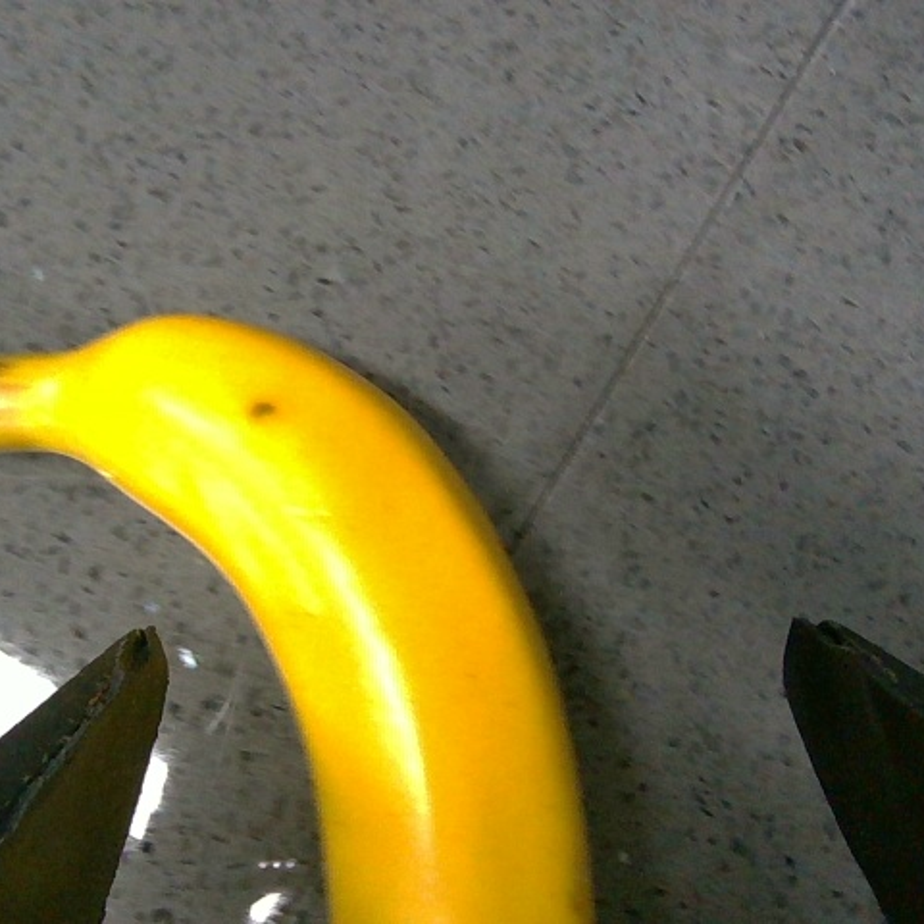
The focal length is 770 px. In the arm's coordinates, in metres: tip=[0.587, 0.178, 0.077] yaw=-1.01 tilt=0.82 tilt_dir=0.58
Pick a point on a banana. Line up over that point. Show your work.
Banana: pixel (353, 616)
Where the gripper would land: (448, 644)
Error right in the image ≈ -0.013 m
Error up in the image ≈ 0.004 m
Image right, in the arm's axes = (cos(yaw), sin(yaw)) = (cos(-1.01), sin(-1.01)) = (0.532, -0.847)
Image up, in the arm's axes = (-sin(yaw), cos(yaw)) = (0.847, 0.532)
Move = error right * image right + error up * image up = -0.013 * (0.532, -0.847) + 0.004 * (0.847, 0.532) = (-0.004, 0.013) m
New position = tip + move = (0.587, 0.178) + (-0.004, 0.013) = (0.583, 0.191) m
Distance to move = sqrt((-0.004)^2 + 0.013^2) = 0.014 m
Lined up to begin with (within 0.02 m)? 0.014 < 0.02, so yes
